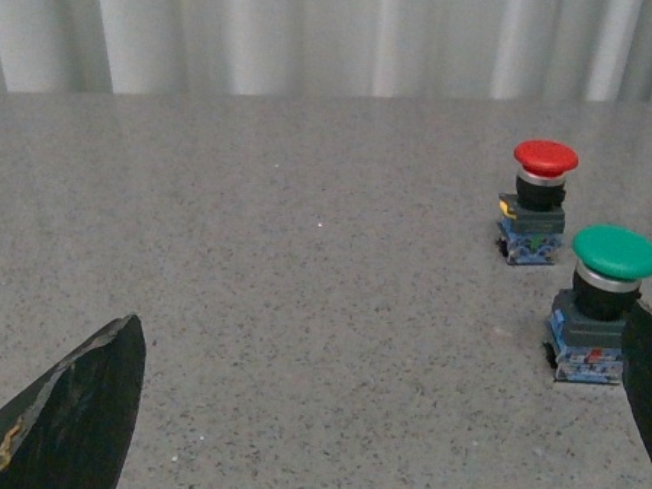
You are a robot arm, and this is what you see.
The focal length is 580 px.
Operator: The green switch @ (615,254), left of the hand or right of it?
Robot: Right, no doubt.
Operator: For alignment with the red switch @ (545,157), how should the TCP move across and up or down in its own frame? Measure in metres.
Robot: In the end effector's frame, pointing the fingers straight at the red switch @ (545,157) calls for a shift of 0.13 m right and 0.08 m down.
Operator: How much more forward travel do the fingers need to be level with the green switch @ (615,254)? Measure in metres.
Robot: That'd be 0.14 m.
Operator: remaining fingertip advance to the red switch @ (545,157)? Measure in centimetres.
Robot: Approximately 24 cm.
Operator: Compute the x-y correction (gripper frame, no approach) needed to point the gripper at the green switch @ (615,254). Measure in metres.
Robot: Move the gripper 0.13 m right and 0.08 m down.
